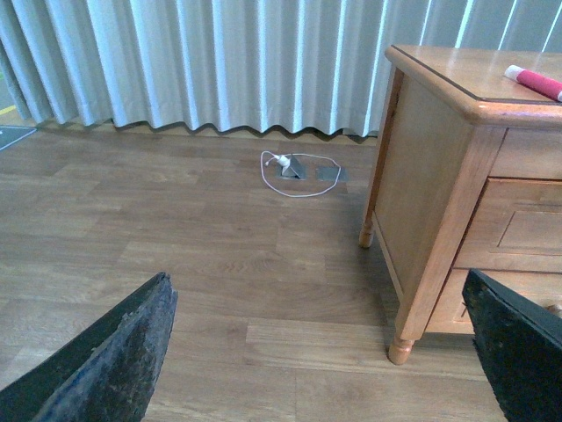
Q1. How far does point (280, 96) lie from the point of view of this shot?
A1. 153.2 centimetres.

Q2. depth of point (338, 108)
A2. 154.4 centimetres.

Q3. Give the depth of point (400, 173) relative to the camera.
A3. 67.7 centimetres.

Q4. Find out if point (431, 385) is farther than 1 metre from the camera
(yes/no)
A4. No.

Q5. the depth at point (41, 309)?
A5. 76.5 centimetres.

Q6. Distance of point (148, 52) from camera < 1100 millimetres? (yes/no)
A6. No.

